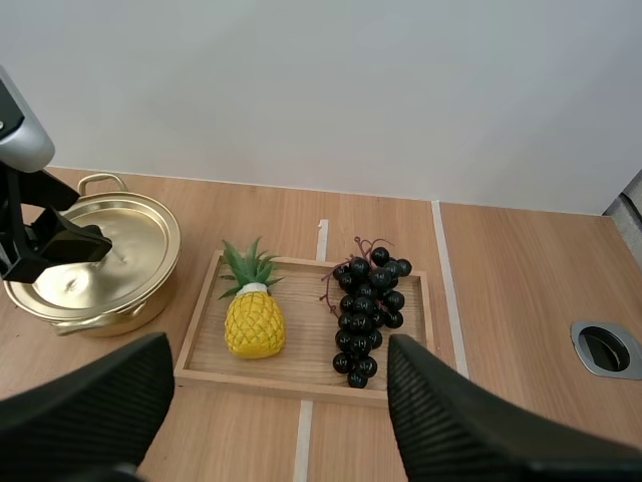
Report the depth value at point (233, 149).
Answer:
54.7 cm
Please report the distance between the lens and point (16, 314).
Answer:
43.7 cm
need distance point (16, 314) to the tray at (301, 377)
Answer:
33.2 cm
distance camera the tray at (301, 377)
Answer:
40.1 cm
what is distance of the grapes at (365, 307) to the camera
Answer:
40.0 cm
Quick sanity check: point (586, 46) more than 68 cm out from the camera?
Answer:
no
